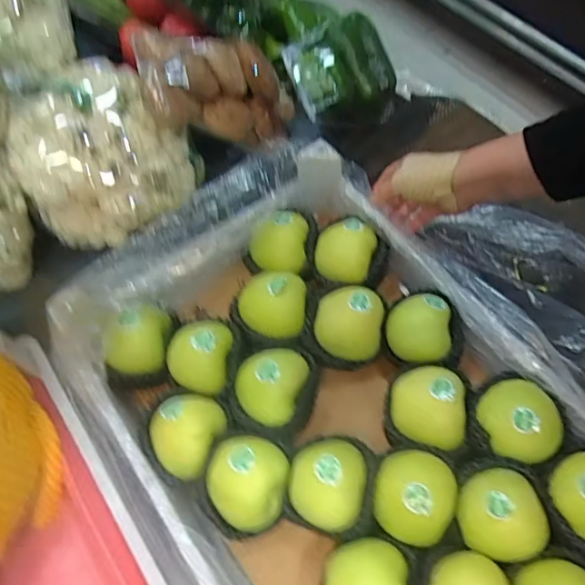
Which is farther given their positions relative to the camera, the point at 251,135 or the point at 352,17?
the point at 352,17

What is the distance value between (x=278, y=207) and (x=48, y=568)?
462mm

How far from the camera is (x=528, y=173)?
48.9 cm

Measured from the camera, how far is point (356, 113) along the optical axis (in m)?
0.734

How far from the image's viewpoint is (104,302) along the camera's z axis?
55.6 centimetres

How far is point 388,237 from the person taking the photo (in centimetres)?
61.9

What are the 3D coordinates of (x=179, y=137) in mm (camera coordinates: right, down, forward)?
(-123, -169, 583)

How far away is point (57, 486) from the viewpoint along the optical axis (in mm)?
532

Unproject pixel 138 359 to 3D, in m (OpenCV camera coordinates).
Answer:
(-0.169, 0.074, 0.586)

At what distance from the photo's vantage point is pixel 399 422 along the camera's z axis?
1.727 feet

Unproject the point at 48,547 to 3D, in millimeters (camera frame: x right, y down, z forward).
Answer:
(-244, 255, 535)

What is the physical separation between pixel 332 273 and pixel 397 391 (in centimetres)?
16.2

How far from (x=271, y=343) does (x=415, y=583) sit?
271 millimetres

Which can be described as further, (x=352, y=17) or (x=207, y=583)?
(x=352, y=17)

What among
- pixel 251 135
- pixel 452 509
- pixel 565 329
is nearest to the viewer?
pixel 452 509

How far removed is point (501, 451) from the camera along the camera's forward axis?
0.503 m

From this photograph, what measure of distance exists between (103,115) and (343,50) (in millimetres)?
335

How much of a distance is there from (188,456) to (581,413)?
1.280ft

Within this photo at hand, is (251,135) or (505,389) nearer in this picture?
(505,389)

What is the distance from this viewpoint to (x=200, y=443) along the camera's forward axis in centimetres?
51.7

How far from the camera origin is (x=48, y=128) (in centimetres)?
54.0

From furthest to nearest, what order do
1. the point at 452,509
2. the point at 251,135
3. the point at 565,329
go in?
1. the point at 251,135
2. the point at 565,329
3. the point at 452,509

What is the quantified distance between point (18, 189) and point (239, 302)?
0.257 meters
